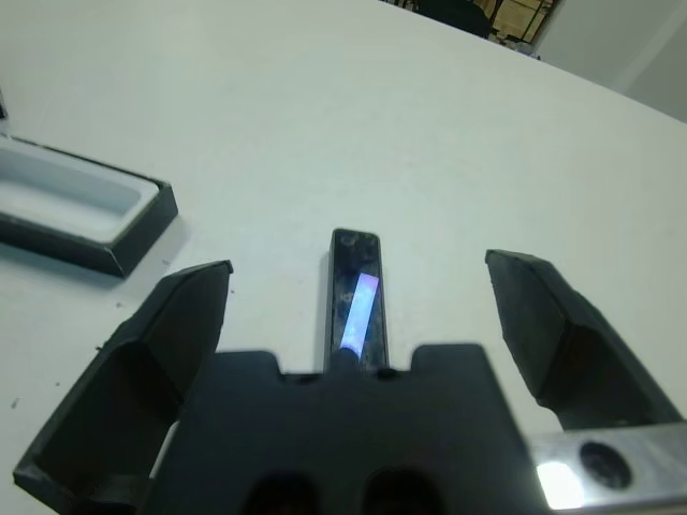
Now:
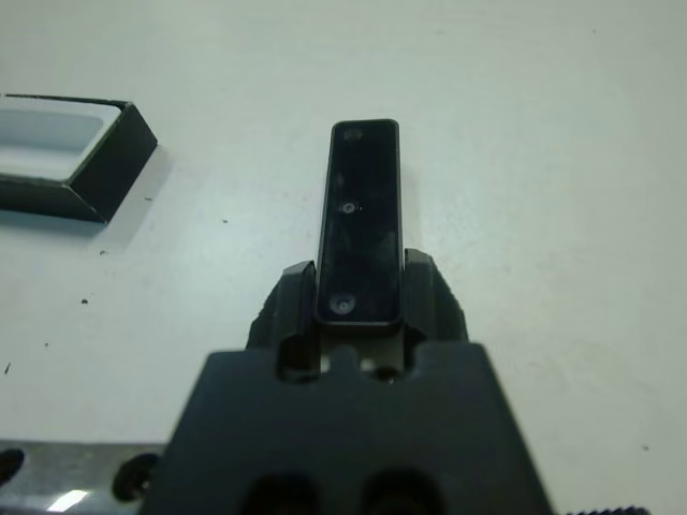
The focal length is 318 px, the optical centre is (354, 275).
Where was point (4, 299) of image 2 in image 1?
[16, 336]
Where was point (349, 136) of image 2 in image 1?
[345, 241]
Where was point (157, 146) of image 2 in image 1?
[177, 216]
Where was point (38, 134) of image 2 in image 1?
[68, 186]
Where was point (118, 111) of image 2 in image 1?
[156, 189]
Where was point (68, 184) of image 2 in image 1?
[109, 247]
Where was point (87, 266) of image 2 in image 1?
[104, 316]
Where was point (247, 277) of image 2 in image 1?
[247, 342]
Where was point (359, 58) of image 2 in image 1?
[349, 173]
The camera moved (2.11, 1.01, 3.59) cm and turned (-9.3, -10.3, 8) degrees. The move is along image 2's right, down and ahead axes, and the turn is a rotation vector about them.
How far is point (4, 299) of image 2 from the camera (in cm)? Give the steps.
Same point in image 1: (16, 336)
Lens distortion: too large to triangulate
Depth by eye ≈ 11.3 cm
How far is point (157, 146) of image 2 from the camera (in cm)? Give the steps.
Same point in image 1: (177, 216)
Lens distortion: small
With the camera's turn undone = (177, 216) rotated by (9.3, 10.3, -8) degrees = (231, 188)
Parallax in x = 231 - 157 = 74 px
Pixels from centre = 231 - 354 = -123 px
Depth = (focal length · move right - pixels from centre · move ahead) / parallax = (318 · 2.11 - (-123) · 3.59) / 74 = (670.98 - (-441.57)) / 74 = 1112.55 / 74 = 15.0 cm
